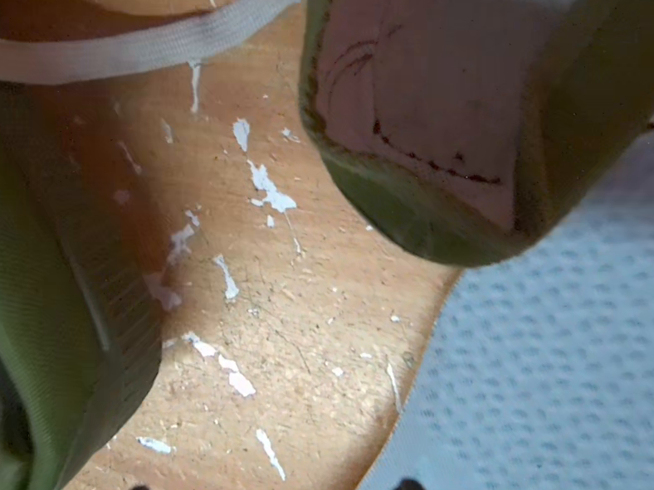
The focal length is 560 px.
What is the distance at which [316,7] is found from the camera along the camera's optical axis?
0.105 m

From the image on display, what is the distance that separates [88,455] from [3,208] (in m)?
0.076

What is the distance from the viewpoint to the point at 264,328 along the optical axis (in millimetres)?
196

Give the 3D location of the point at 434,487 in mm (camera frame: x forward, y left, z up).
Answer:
(188, -33, -71)

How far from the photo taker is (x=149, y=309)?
0.614 ft

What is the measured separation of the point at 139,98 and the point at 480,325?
0.130m

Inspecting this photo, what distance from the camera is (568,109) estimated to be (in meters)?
0.109

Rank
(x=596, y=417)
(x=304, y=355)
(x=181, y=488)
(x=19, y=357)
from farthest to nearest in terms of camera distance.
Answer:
(x=181, y=488), (x=304, y=355), (x=596, y=417), (x=19, y=357)

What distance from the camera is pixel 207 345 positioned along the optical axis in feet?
0.662

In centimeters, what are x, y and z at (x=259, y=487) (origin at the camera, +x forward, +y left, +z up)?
(21.1, 2.6, -8.2)

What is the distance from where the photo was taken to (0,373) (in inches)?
6.28

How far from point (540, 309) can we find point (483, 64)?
68mm

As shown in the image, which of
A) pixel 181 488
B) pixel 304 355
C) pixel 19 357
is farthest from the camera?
pixel 181 488

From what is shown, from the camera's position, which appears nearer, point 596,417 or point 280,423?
point 596,417

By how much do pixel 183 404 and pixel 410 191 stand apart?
14.0 cm

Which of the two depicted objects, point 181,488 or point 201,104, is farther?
point 181,488

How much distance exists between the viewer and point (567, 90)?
0.356 feet

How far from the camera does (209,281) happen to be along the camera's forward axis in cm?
19.6

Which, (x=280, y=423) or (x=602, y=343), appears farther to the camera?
(x=280, y=423)

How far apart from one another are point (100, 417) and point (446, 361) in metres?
0.107

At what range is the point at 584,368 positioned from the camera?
0.171 metres

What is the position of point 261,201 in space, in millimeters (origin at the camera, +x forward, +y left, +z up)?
(185, 23, 14)

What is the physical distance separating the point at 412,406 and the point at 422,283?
3.5cm
